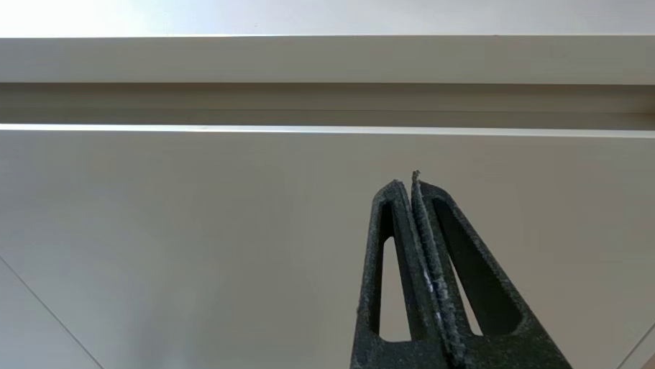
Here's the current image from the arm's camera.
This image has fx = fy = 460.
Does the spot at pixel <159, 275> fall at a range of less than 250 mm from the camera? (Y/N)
N
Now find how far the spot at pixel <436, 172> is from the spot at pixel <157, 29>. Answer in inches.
About 7.2 in
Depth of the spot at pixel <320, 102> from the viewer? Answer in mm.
About 309 mm
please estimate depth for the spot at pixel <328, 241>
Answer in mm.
About 343 mm
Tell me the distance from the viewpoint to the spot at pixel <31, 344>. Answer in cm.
About 53.0 cm
